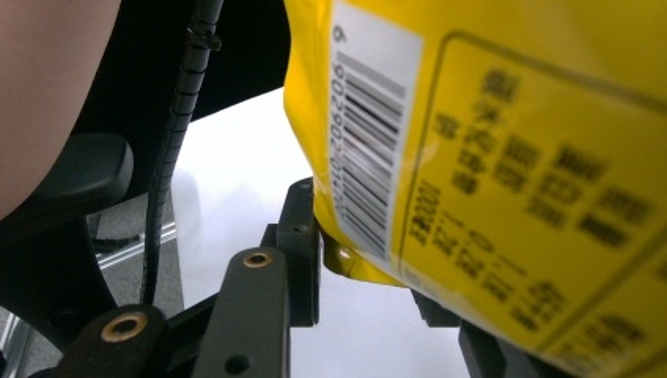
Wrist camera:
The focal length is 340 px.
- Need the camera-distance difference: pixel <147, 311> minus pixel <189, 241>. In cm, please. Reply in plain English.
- Around -20.2cm, I think.
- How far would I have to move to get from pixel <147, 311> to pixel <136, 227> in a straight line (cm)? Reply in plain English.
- It's about 134.6cm.
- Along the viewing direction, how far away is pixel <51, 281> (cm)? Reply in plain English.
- It's 28.2cm away.
